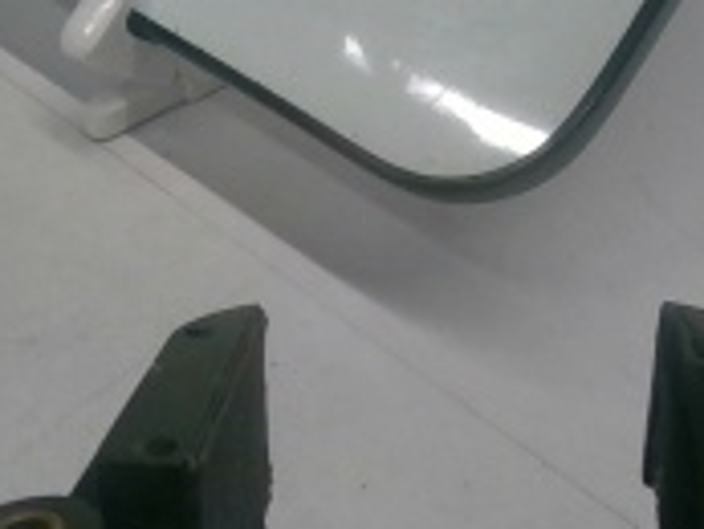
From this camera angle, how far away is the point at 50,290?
0.196 metres

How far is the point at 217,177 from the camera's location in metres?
0.223

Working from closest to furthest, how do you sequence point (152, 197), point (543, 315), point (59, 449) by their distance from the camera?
point (59, 449) → point (543, 315) → point (152, 197)

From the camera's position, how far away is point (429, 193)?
177mm

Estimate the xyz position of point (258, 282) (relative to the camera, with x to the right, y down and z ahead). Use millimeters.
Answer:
(-21, 4, 200)

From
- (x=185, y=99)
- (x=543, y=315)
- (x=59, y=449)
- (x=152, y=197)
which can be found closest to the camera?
(x=59, y=449)

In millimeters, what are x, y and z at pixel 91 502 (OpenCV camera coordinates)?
(-21, 19, 71)

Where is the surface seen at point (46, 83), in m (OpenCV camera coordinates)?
(-0.083, -0.049, 0.248)

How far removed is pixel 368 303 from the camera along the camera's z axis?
196 millimetres

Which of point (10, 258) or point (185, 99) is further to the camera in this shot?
point (185, 99)

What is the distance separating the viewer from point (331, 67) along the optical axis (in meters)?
0.189

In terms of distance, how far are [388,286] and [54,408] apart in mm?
75

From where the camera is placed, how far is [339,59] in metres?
0.189

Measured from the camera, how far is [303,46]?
193 millimetres

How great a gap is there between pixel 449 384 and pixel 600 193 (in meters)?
0.075

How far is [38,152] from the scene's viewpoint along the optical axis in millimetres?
227

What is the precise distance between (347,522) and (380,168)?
7.0 cm

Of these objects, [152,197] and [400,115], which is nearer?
[400,115]

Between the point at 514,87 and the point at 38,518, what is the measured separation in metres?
0.129

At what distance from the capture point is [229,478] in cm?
8.2

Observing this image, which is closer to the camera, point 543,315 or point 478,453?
point 478,453

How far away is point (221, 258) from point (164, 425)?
129mm

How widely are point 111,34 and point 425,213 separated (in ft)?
0.278
